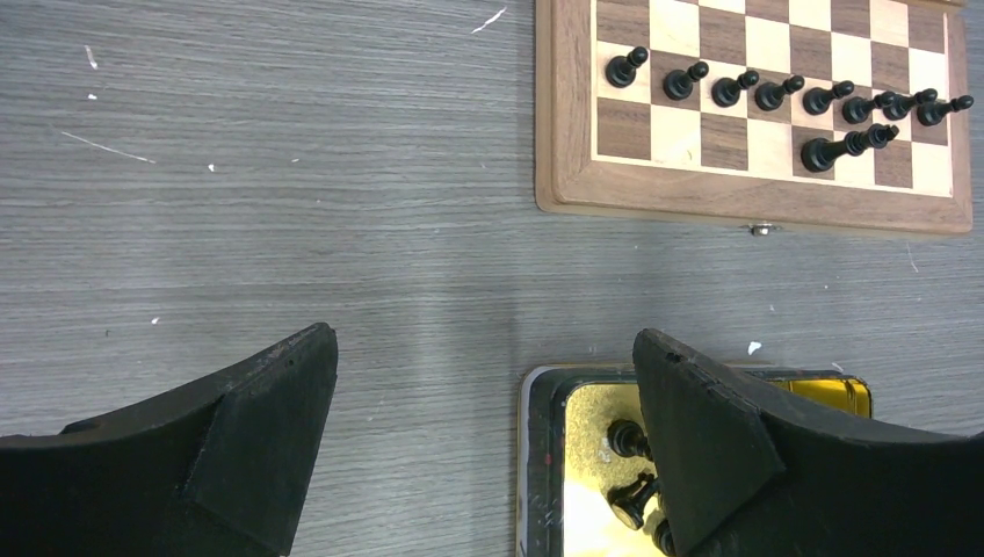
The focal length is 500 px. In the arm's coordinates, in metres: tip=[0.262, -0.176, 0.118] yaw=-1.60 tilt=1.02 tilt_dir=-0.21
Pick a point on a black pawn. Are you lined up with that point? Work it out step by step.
Black pawn: pixel (678, 81)
Going straight down, the gripper lands at: (427, 342)
Offset right in the picture ~ 0.122 m
Offset up in the picture ~ 0.134 m
Picture right, in the arm's axes = (cos(yaw), sin(yaw)) = (cos(-1.60), sin(-1.60)) = (-0.029, -1.000)
Picture up, in the arm's axes = (-sin(yaw), cos(yaw)) = (1.000, -0.029)
Move = offset right * picture right + offset up * picture up = 0.122 * (-0.029, -1.000) + 0.134 * (1.000, -0.029) = (0.130, -0.126) m
Target = tip + move = (0.262, -0.176) + (0.130, -0.126) = (0.392, -0.302) m
Length of the move = sqrt(0.130**2 + (-0.126)**2) = 0.181 m
Lined up (within 0.02 m)? 0.181 >= 0.02, so no
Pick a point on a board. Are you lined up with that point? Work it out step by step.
Board: pixel (644, 156)
Going straight down, the gripper lands at: (427, 342)
Offset right in the picture ~ 0.105 m
Offset up in the picture ~ 0.094 m
Picture right, in the arm's axes = (cos(yaw), sin(yaw)) = (cos(-1.60), sin(-1.60)) = (-0.029, -1.000)
Picture up, in the arm's axes = (-sin(yaw), cos(yaw)) = (1.000, -0.029)
Move = offset right * picture right + offset up * picture up = 0.105 * (-0.029, -1.000) + 0.094 * (1.000, -0.029) = (0.091, -0.108) m
Target = tip + move = (0.262, -0.176) + (0.091, -0.108) = (0.353, -0.284) m
Length of the move = sqrt(0.091**2 + (-0.108)**2) = 0.141 m
Lined up (within 0.02 m)? 0.141 >= 0.02, so no
